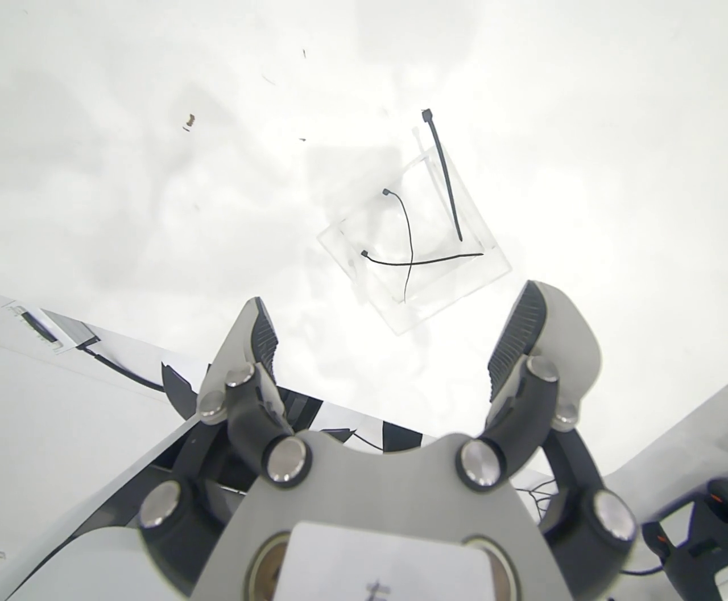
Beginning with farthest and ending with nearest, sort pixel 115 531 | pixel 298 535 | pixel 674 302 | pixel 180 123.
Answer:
pixel 115 531 > pixel 674 302 > pixel 180 123 > pixel 298 535

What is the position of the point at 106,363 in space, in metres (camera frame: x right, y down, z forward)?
(-1.265, 0.373, 1.145)

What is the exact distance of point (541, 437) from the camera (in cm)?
6.5

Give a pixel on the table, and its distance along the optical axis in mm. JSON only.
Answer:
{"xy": [170, 198], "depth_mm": 197}

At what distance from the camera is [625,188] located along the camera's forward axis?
18.3cm

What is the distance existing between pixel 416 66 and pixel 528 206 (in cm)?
12.2

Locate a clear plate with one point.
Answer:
[473, 276]

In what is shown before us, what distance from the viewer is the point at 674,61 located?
0.153 meters

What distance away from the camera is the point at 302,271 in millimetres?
218

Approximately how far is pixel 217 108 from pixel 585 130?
24.9 cm

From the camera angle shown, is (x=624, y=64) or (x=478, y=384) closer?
(x=624, y=64)

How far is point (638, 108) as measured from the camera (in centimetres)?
16.4

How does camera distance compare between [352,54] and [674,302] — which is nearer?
[352,54]

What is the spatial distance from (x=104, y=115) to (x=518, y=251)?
1.045ft

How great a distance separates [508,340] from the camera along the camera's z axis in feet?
0.308

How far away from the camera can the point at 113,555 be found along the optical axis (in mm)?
244

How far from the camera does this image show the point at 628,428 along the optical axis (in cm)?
27.4

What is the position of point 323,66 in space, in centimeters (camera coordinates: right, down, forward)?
(-4.0, -13.7, 16.1)

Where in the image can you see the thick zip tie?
(445, 177)

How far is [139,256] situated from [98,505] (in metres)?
0.366
